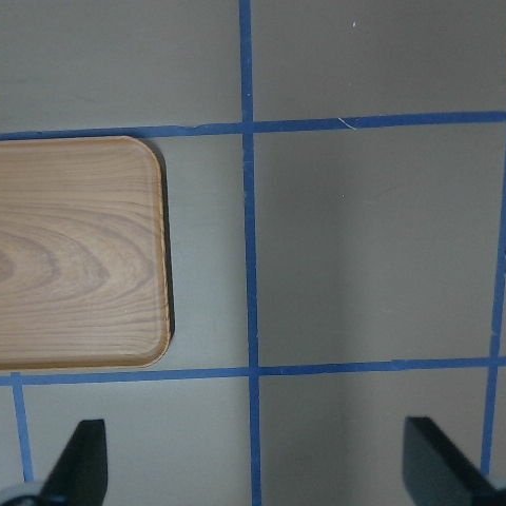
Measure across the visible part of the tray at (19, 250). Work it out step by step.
Real size ~ 22.4 cm
Opposite edges: (15, 141), (23, 368)
Size in the image = sqrt((23 - 15)**2 + (368 - 141)**2) = 227 px
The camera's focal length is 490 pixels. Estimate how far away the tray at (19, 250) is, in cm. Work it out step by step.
Distance from the camera = focal length * real size / size in the image = 490 * 22.4 / 227 = 48.4 cm
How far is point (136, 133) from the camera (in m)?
0.450
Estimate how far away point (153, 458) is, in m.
0.518
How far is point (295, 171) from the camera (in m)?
0.457
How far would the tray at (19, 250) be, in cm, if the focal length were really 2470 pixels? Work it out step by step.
Distance from the camera = focal length * real size / size in the image = 2470 * 22.4 / 227 = 243.7 cm
